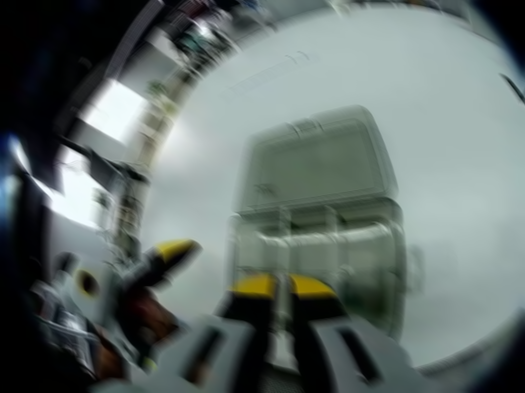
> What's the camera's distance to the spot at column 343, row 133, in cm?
18.3 centimetres
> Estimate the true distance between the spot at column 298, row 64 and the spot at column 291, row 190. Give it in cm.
33.5 centimetres
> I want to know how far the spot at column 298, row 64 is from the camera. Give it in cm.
31.2 centimetres
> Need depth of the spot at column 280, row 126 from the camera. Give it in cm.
26.6 centimetres
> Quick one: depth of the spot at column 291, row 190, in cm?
18.9 centimetres
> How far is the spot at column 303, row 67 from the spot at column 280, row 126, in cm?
18.6 centimetres
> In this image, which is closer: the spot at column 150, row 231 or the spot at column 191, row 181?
the spot at column 191, row 181
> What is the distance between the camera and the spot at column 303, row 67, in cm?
29.8 centimetres
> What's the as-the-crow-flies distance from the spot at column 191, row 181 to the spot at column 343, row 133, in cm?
32.9 centimetres
